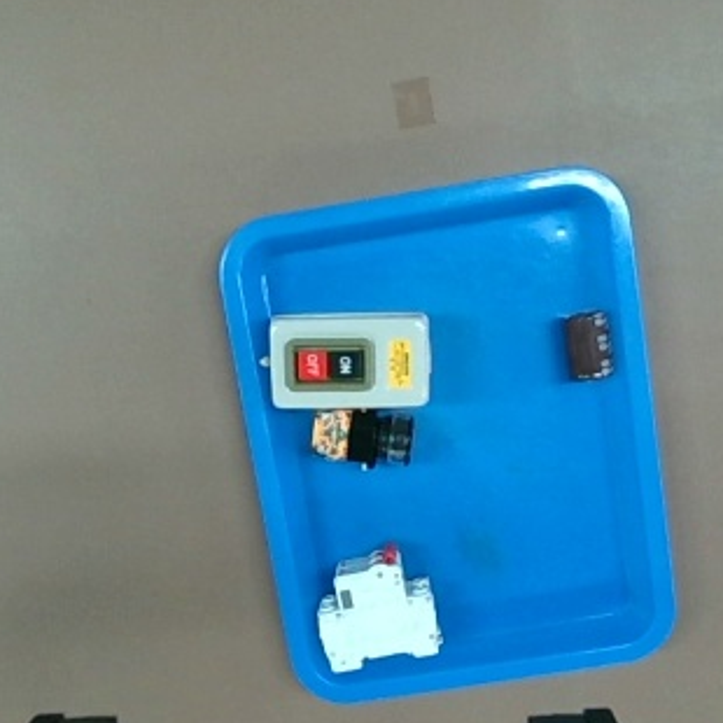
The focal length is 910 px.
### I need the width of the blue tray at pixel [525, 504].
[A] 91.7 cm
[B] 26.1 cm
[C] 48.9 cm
[B]

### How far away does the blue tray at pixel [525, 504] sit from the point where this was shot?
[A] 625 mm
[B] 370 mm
[A]

